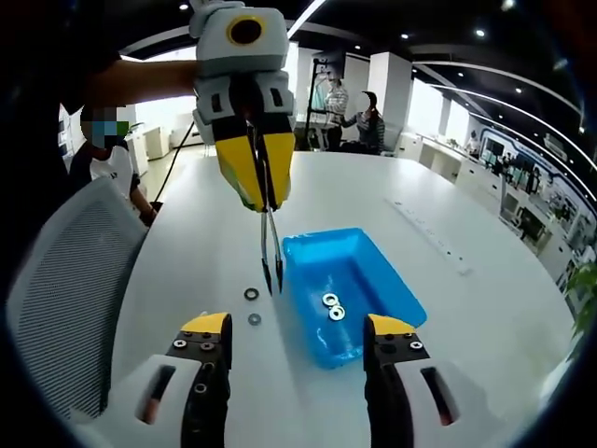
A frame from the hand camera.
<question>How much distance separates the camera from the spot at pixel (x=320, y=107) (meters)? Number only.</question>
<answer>1.697</answer>
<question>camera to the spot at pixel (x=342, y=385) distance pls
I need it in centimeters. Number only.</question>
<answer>15.0</answer>
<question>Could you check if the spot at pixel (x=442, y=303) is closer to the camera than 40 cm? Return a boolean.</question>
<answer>True</answer>
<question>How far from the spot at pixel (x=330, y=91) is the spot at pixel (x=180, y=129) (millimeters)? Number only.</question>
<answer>3575</answer>
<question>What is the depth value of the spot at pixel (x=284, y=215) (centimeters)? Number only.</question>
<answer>39.3</answer>
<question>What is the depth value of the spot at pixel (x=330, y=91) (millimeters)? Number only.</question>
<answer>1683</answer>
